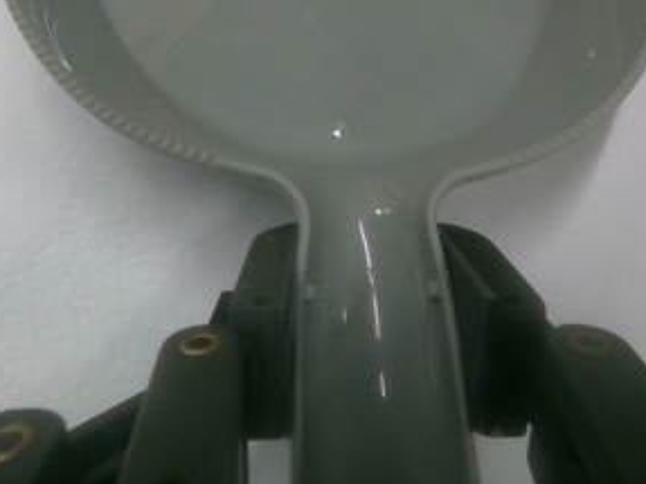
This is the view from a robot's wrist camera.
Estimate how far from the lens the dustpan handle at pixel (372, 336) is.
79 millimeters
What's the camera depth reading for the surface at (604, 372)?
62 millimeters
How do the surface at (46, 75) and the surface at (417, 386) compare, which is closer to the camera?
the surface at (417, 386)
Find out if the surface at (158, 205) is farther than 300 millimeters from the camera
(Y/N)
N
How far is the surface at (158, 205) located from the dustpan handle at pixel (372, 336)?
93 millimeters
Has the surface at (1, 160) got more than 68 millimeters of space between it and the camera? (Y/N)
Y
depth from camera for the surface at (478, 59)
145 millimeters
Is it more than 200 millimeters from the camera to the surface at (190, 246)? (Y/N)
N
